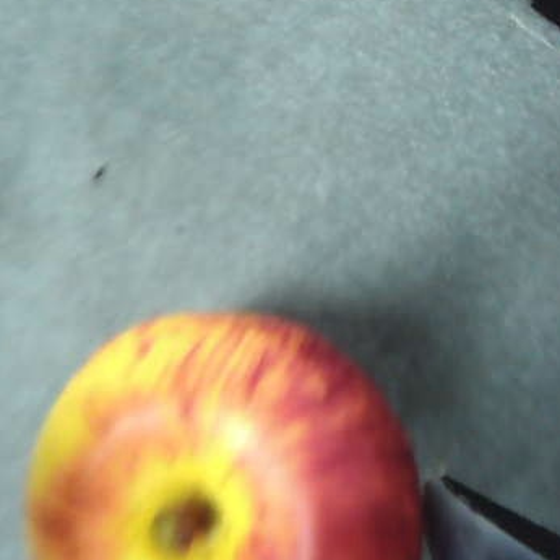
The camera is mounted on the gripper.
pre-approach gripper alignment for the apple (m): 0.007 to the right; 0.010 up
